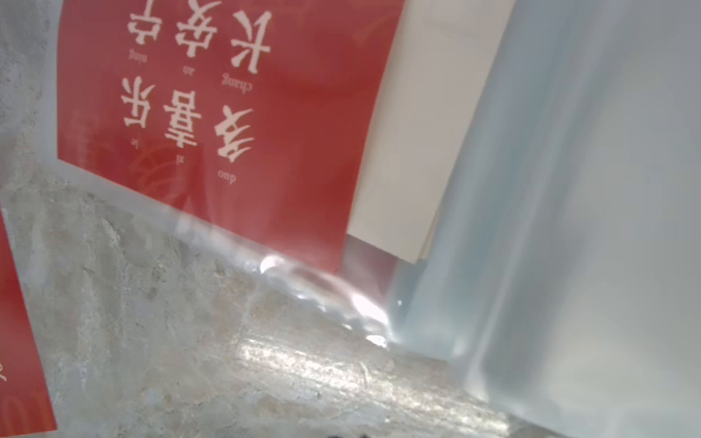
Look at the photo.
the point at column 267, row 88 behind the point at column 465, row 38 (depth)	2.1 cm
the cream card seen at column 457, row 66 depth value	11.5 cm
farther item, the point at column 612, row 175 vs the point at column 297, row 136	The point at column 297, row 136
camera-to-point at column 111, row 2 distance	15.9 cm
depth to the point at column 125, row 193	16.7 cm
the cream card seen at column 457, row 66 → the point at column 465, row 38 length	0.7 cm
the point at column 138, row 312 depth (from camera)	19.8 cm
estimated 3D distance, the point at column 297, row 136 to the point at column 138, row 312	13.0 cm
